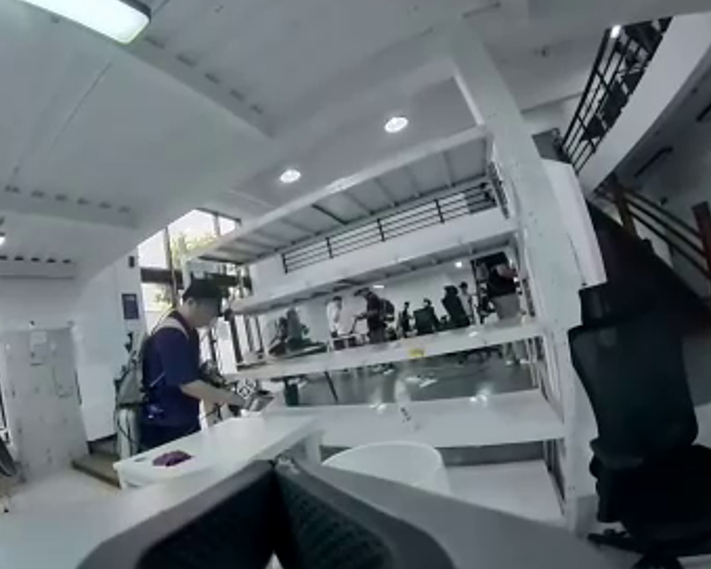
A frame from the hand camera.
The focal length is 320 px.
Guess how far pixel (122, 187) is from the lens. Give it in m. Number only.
2.45
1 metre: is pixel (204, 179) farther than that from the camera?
yes
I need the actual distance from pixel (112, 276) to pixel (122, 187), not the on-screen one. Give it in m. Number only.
2.58
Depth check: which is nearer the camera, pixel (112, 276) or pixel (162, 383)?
pixel (162, 383)
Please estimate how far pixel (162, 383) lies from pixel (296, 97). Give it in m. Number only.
2.18
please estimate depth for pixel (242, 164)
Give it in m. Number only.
2.47
